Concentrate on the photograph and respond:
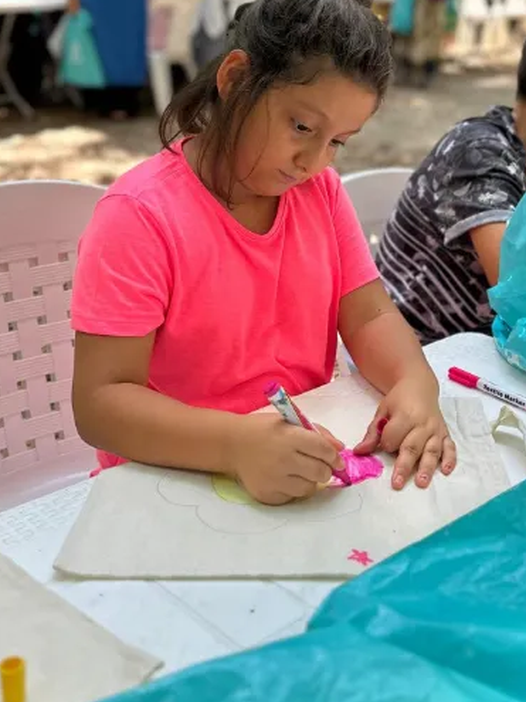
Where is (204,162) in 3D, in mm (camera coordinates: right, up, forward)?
(-80, 257, 1422)

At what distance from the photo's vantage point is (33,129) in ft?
22.0

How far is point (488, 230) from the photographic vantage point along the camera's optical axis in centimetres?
172

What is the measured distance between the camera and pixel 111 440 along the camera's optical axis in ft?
4.07

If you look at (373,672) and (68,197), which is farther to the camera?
(68,197)

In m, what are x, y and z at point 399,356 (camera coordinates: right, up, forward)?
(0.18, -0.01, 1.41)

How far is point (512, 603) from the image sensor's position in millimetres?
906

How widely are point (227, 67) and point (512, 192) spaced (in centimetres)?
65

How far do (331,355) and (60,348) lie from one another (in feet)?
1.78

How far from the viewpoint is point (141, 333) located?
1.30m

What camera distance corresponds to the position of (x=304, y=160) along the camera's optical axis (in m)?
1.33

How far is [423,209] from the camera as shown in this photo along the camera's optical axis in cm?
188

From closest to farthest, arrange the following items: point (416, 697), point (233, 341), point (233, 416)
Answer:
1. point (416, 697)
2. point (233, 416)
3. point (233, 341)

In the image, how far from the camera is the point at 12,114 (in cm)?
722

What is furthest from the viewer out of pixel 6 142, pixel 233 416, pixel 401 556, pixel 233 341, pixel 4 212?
pixel 6 142

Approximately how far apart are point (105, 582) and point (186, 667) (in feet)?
0.56

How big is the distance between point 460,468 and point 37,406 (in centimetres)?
89

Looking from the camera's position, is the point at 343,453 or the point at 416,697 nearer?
the point at 416,697

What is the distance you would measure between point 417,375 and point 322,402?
13 cm

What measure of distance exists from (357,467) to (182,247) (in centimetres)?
37

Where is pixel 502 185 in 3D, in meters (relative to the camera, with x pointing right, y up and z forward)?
(0.41, 0.29, 1.78)

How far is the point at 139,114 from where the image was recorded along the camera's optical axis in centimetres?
726

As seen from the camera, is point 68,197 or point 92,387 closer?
point 92,387
